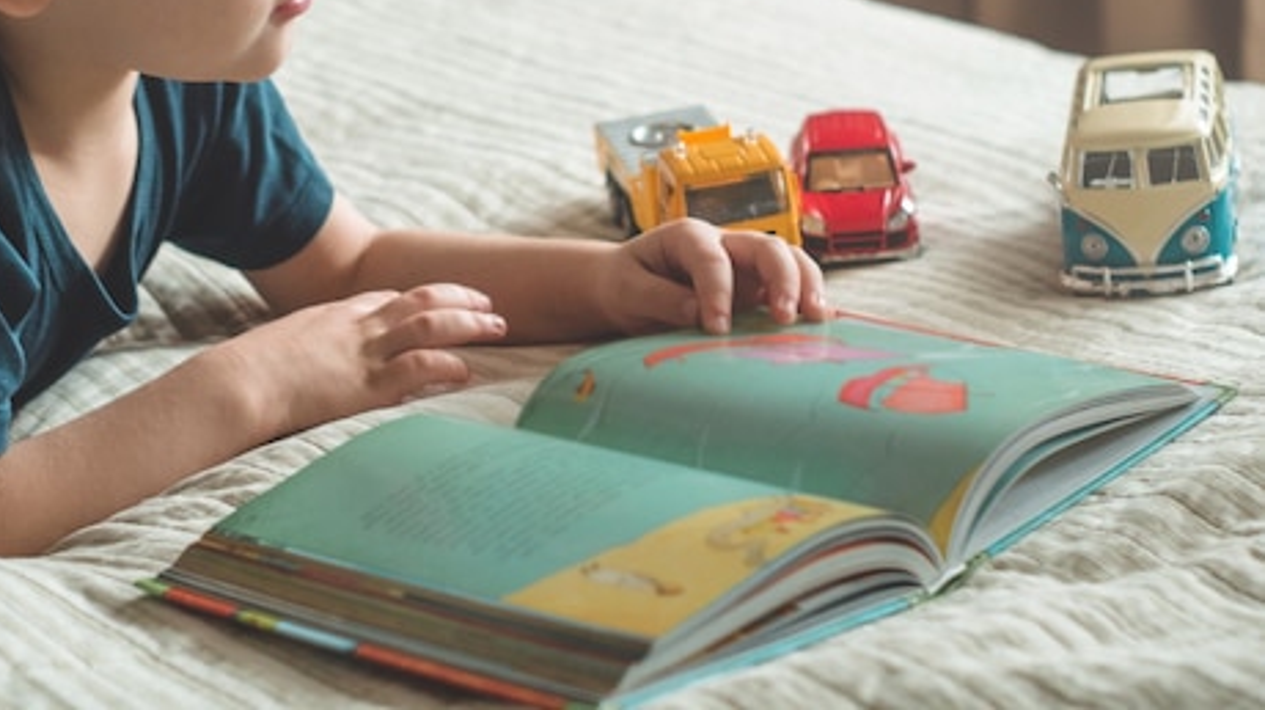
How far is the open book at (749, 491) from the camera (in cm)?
128.1
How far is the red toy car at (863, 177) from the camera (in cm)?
156.7
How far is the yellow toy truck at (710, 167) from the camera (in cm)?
153.6
